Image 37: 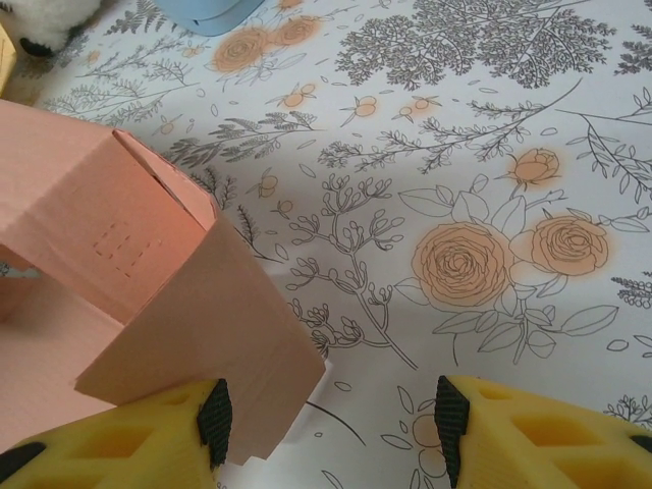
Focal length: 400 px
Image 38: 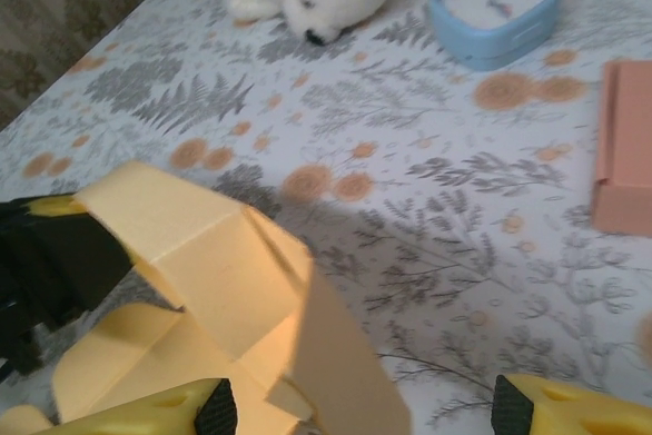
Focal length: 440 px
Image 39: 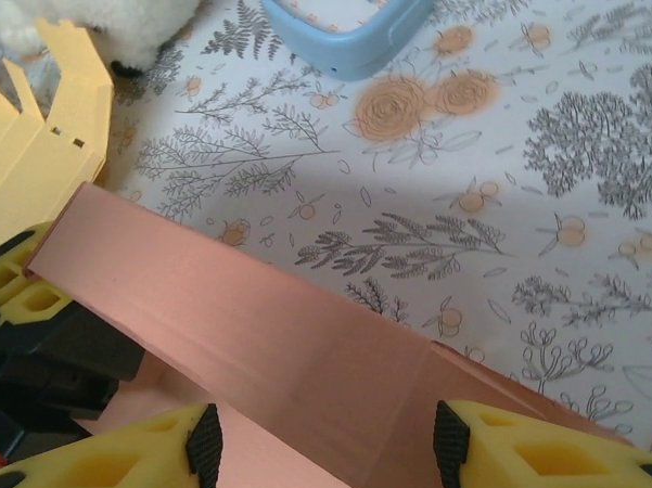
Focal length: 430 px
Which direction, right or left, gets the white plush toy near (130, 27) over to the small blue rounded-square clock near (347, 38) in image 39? right
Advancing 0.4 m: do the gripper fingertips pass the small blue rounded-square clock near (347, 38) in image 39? yes
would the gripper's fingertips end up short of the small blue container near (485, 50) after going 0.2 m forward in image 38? yes
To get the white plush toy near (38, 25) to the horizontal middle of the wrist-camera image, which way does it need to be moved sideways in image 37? right
